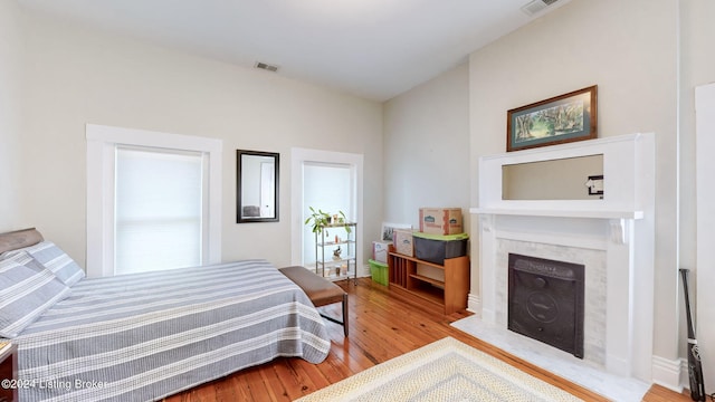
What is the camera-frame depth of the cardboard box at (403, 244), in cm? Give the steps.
Edges: (403, 228), (403, 255)
Actual span across the view ≈ 34.2 cm
Apparent span = 255 − 228 = 27 px
Focal length ≈ 280 px
Depth = focal length × actual span ÷ apparent span = 280 × 34.2 ÷ 27 = 354.7 cm
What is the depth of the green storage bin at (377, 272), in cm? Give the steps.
Edges: (369, 259), (387, 285)
Actual span across the view ≈ 45.5 cm
Apparent span = √((387 − 369)² + (285 − 259)²) = 32 px
Depth = focal length × actual span ÷ apparent span = 280 × 45.5 ÷ 32 = 398.1 cm
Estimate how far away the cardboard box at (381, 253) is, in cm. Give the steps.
Edges: (383, 240), (383, 263)
Actual span across the view ≈ 33.0 cm
Apparent span = 263 − 240 = 23 px
Depth = focal length × actual span ÷ apparent span = 280 × 33.0 ÷ 23 = 401.7 cm
